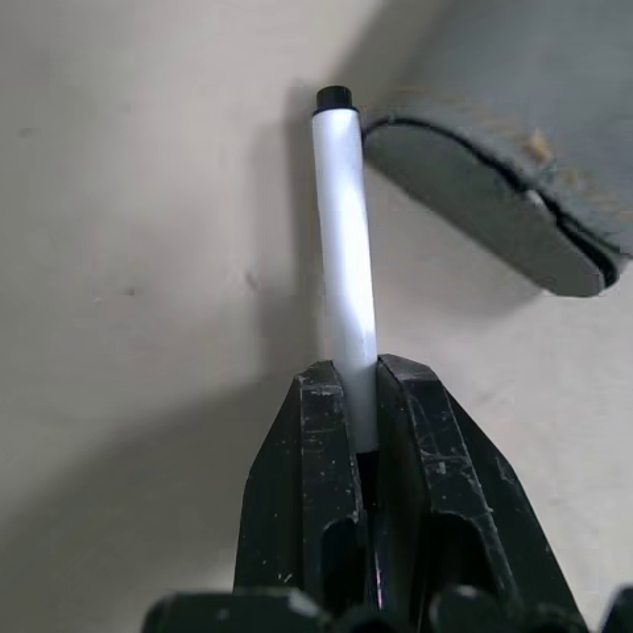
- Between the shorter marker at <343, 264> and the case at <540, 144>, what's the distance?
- approximately 4.0 centimetres
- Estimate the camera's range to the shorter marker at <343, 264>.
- approximately 9.7 centimetres
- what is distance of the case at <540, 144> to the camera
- approximately 9.0 centimetres
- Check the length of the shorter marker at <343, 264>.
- approximately 6.4 centimetres
